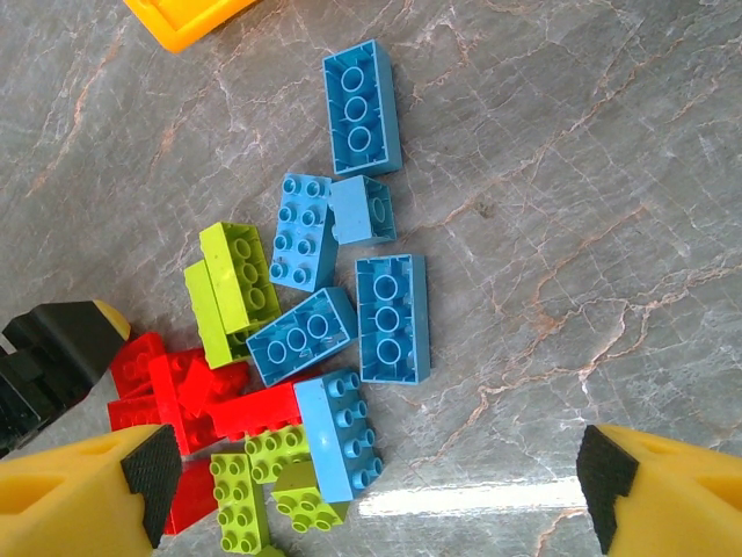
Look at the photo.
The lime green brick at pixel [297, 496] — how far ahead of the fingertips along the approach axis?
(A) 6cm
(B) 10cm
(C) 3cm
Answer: B
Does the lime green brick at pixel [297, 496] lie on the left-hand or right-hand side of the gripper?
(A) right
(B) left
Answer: B
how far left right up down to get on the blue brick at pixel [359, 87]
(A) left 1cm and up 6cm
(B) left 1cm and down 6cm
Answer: A
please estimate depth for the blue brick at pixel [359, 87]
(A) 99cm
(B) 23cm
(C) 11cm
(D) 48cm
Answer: B
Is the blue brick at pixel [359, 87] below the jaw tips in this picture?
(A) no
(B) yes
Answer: A
